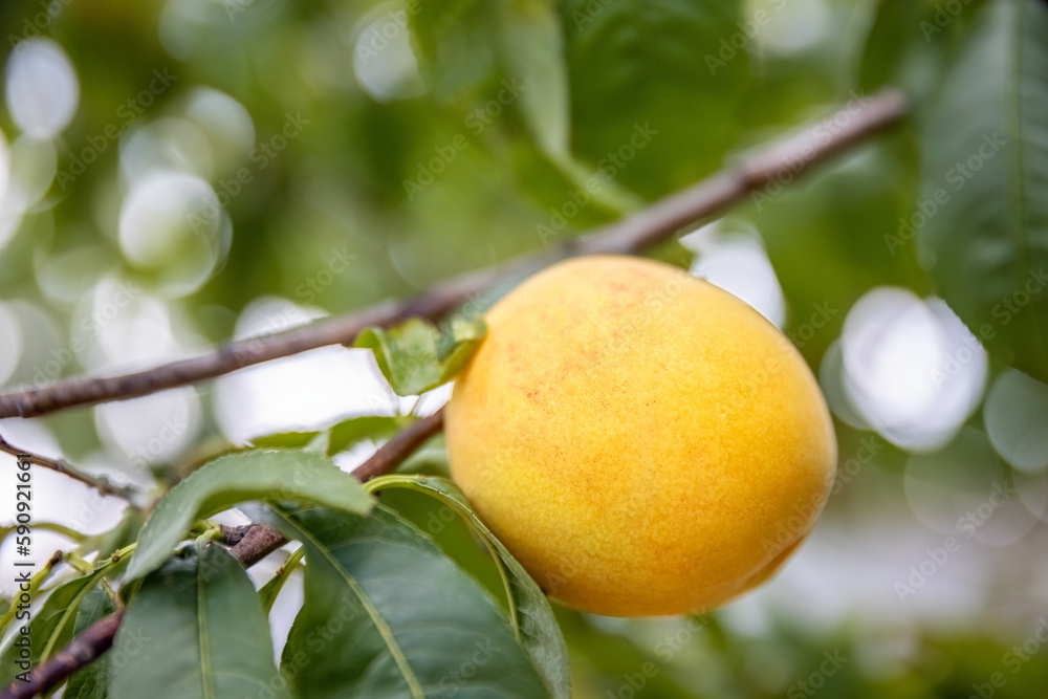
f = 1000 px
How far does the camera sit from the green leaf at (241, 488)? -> The camera is separated from the green leaf at (241, 488) by 15.8 centimetres.
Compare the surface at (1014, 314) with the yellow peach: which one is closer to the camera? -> Between the surface at (1014, 314) and the yellow peach, the one closer to the camera is the yellow peach.
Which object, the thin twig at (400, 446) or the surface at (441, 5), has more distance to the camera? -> Given the thin twig at (400, 446) and the surface at (441, 5), the farther one from the lens is the surface at (441, 5).
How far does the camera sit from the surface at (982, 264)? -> The surface at (982, 264) sits 23.1 centimetres from the camera.
